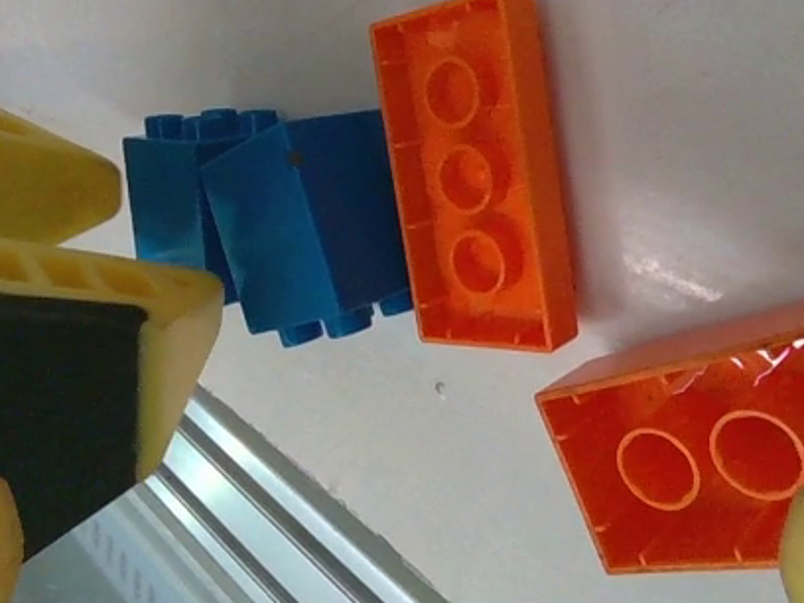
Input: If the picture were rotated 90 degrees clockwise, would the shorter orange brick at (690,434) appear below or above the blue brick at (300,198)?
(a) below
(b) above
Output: a
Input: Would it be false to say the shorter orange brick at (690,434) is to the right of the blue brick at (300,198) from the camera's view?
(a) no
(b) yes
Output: a
